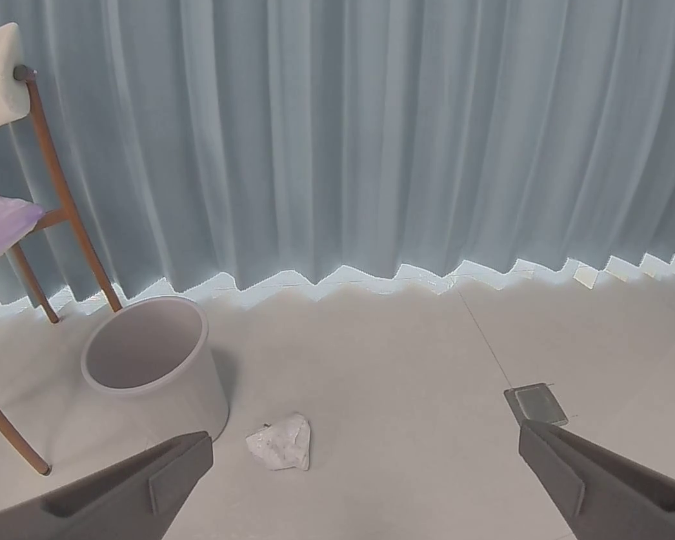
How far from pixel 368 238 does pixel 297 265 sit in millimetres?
229

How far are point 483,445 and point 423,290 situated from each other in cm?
50.3

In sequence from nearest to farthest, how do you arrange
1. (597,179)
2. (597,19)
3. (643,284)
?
(597,19) → (597,179) → (643,284)

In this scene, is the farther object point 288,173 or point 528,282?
point 528,282

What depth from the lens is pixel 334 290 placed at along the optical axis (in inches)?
39.57

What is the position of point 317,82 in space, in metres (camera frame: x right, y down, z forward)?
(-0.049, -0.414, 0.686)

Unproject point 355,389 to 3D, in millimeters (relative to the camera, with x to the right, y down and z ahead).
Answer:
(37, 257, 697)

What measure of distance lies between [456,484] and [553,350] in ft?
1.472

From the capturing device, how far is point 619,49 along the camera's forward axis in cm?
59.1

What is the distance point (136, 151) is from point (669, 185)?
158.3 cm

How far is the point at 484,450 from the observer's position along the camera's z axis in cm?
54.6

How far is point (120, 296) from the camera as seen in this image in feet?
3.194

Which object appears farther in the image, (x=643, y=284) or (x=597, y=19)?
(x=643, y=284)

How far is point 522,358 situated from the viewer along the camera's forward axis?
0.724 metres

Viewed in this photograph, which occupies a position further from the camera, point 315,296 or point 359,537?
point 315,296

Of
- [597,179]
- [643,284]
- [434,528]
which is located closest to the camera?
[434,528]

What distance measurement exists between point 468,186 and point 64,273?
121.3 cm

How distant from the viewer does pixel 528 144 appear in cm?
78.0

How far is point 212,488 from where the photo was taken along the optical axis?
0.521 metres

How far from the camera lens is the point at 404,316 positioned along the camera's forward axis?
2.910ft

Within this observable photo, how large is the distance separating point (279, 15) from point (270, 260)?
0.647 metres

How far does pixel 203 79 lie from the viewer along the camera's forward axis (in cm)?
65.0

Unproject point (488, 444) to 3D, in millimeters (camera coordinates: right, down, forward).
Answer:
(286, 337, 555)
